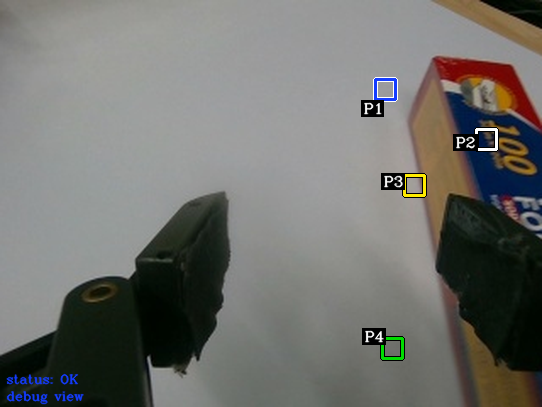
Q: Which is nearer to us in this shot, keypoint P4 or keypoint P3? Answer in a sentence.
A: I'd say keypoint P4.
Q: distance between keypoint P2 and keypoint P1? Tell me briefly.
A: About 126mm apart.
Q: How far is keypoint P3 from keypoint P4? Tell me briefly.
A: 106mm or so.
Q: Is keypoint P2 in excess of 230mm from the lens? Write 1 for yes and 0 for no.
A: 0
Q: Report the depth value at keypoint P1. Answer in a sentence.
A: The depth is 288mm.
